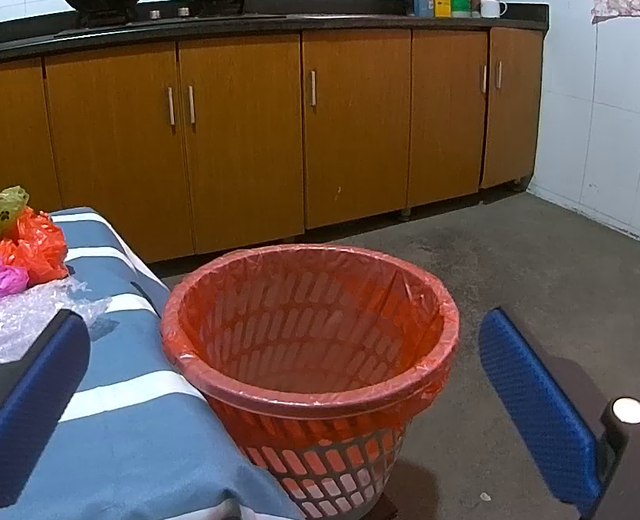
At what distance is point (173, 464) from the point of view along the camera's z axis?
280mm

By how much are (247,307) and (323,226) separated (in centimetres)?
117.3

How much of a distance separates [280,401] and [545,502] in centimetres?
66.6

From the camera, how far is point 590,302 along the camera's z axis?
1242mm

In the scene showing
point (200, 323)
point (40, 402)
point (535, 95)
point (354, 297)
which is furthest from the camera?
point (535, 95)

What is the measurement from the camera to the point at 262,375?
58.5 cm

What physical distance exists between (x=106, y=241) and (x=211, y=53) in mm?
834

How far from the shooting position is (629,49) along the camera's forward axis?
1.36 m

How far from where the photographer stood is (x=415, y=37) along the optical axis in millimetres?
1441

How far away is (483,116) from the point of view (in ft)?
5.60

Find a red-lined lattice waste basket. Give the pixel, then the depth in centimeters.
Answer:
(313, 358), 60.4 centimeters

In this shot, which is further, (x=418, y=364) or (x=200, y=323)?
(x=200, y=323)

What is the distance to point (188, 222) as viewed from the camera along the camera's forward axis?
1384 mm

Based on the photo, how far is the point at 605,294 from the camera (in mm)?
1270

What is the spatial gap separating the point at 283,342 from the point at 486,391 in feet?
1.96

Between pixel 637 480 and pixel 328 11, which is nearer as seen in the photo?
pixel 637 480

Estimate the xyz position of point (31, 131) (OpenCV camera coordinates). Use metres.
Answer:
(-0.777, -0.321, 1.060)

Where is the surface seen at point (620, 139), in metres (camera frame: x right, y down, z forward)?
(1.182, -0.414, 1.522)
